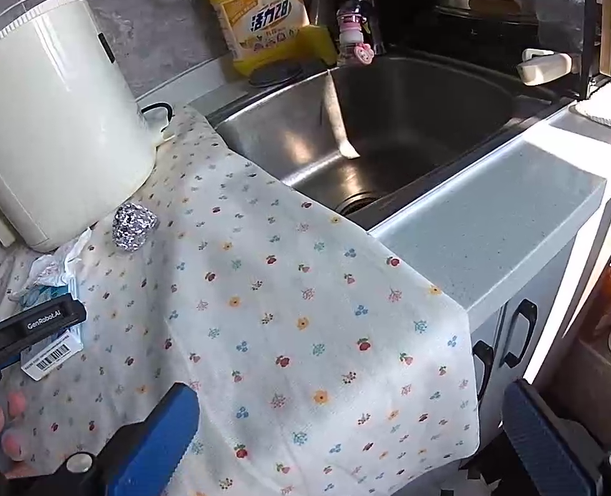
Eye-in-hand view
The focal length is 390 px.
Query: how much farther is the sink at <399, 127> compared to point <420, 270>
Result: Roughly 12.8 inches.
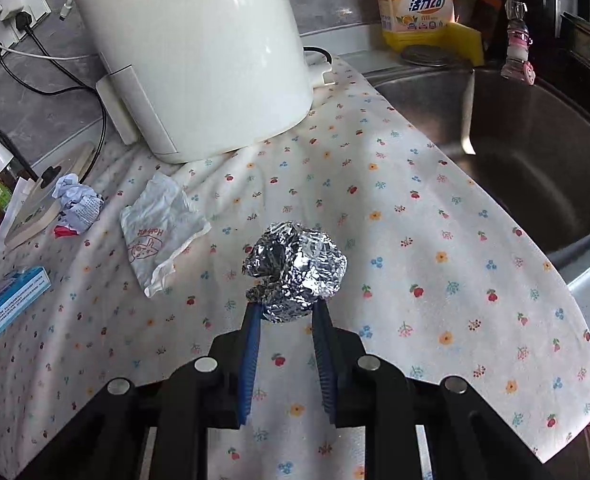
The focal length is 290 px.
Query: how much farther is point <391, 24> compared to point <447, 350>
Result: Roughly 9.1 inches.
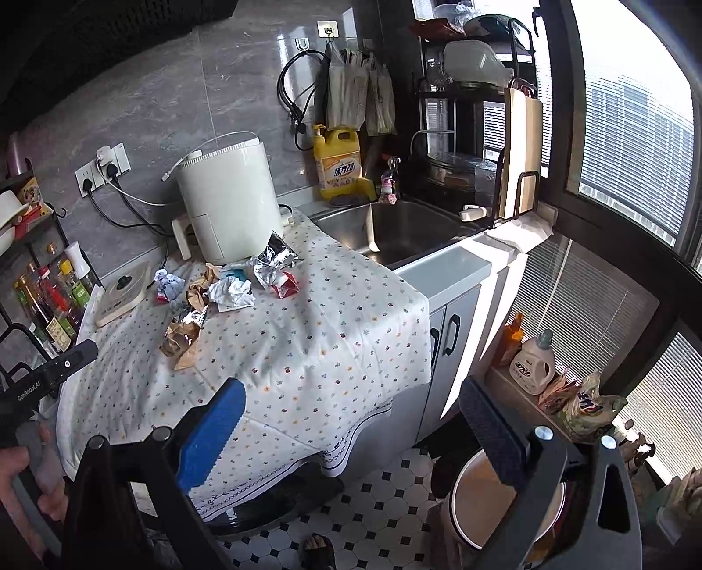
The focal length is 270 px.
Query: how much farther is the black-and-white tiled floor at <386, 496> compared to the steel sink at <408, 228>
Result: Roughly 5.3 inches.
